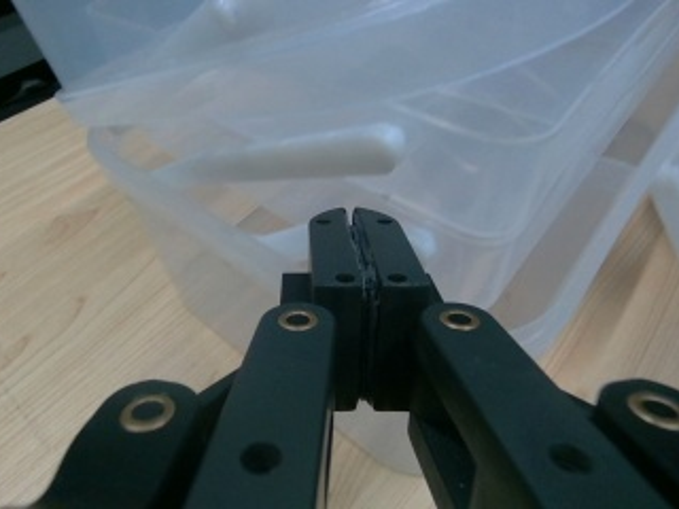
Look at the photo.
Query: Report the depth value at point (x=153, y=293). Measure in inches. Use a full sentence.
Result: The z-distance from the camera to point (x=153, y=293) is 9.9 inches.
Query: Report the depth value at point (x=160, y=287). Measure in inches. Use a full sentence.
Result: The z-distance from the camera to point (x=160, y=287) is 10.0 inches.
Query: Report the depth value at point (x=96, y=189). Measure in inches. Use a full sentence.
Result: The z-distance from the camera to point (x=96, y=189) is 12.4 inches.
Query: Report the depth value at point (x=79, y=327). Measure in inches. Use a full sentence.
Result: The z-distance from the camera to point (x=79, y=327) is 9.3 inches.
